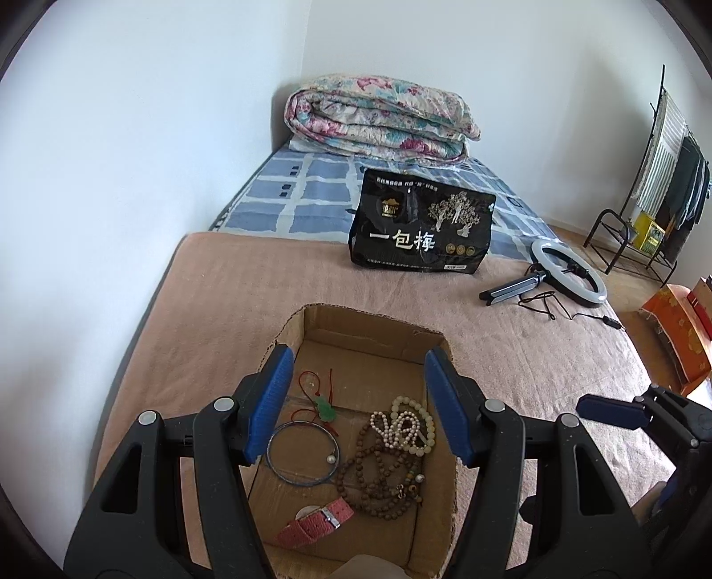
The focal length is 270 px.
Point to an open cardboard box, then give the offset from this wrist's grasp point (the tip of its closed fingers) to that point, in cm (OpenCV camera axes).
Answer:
(369, 327), offset (1.3, 1.7, 16.9)

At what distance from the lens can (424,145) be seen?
36.96 inches

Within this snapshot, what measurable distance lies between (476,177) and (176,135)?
111.5cm

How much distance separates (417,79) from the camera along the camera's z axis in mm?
1120

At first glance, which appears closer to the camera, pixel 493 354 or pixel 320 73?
pixel 493 354

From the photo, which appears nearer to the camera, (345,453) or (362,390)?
(345,453)

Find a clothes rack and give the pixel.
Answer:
(607, 213)

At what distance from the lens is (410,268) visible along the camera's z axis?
447mm

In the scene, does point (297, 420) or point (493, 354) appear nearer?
point (297, 420)

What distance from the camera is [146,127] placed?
23.9 cm

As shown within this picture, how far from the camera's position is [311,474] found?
0.206 meters

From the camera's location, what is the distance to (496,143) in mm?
1335

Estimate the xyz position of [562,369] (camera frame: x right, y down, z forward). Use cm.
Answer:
(33.0, 14.4, 33.3)

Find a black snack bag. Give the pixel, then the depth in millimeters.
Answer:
[423, 225], 421 millimeters

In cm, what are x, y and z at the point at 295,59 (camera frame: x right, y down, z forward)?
(-27.6, -99.0, 91.4)

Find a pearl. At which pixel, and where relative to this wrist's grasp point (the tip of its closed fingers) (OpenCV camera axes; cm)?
[331, 459], offset (-2.4, 13.5, 8.8)

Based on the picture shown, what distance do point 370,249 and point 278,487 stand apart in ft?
1.121

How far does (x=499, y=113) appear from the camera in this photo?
1212mm

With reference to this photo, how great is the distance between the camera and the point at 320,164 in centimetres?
84.6

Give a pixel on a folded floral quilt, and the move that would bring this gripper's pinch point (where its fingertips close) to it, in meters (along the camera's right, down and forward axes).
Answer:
(378, 118), offset (0.079, -0.618, 0.738)

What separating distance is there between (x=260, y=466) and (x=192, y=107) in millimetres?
522

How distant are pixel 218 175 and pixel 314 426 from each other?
1.753ft

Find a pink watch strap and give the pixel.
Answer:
(316, 527)
